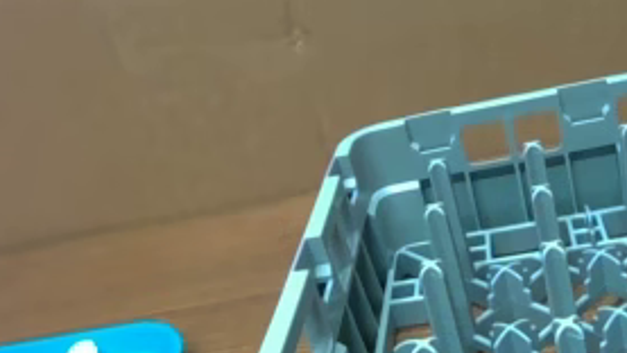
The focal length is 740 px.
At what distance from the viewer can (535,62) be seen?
0.57m

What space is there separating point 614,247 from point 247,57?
1.105 ft

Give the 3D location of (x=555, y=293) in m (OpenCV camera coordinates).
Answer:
(0.102, 0.049, 0.298)

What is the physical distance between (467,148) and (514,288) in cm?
11.3

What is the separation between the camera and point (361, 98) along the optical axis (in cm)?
61.4

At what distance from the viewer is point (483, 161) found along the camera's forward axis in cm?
45.1

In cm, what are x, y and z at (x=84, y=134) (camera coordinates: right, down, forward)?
(-19.7, -3.7, 67.8)

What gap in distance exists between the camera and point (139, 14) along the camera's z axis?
2.031 feet

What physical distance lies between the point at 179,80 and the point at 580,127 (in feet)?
1.14

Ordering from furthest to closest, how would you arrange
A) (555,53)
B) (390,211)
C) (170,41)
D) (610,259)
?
1. (170,41)
2. (555,53)
3. (390,211)
4. (610,259)

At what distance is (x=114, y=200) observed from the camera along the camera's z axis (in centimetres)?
70.3

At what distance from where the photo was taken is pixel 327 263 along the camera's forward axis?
1.143ft

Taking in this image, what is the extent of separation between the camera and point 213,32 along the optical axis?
0.61 meters

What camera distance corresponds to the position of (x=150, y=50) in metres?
0.63

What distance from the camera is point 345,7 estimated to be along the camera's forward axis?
1.911ft

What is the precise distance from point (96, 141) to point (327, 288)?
1.302 ft

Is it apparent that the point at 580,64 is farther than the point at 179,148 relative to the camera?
No

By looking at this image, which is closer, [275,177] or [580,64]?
[580,64]

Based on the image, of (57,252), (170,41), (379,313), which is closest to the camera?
(379,313)

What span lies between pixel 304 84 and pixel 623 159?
289 millimetres

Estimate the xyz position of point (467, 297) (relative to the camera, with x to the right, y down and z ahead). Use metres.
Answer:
(0.082, 0.064, 0.382)

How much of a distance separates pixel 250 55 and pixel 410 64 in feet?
0.43

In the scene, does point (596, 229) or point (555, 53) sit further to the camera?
point (555, 53)
